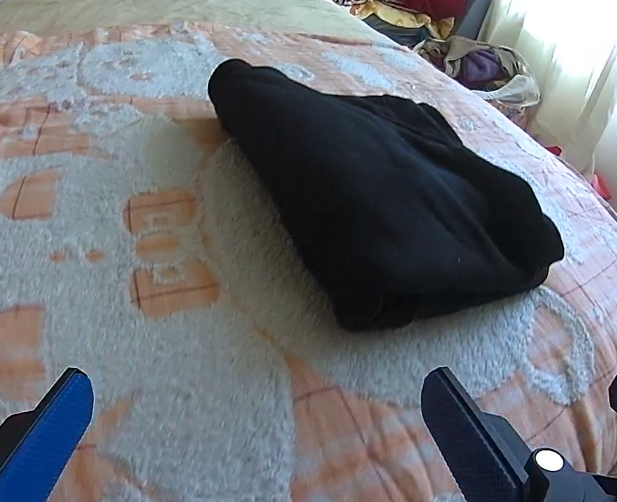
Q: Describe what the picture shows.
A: A folded black cloth item lies on a bed with an orange-and-white patterned cover, with two gripper fingers at the bottom edge and a pile of fabrics near a pale curtain in the background.
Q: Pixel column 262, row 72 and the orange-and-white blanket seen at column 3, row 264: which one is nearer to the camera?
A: The orange-and-white blanket seen at column 3, row 264
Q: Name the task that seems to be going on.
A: Folding or picking up clothing
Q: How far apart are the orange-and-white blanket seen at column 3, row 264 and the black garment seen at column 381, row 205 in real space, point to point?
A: 21.0 cm
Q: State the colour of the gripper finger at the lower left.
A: Blue and black
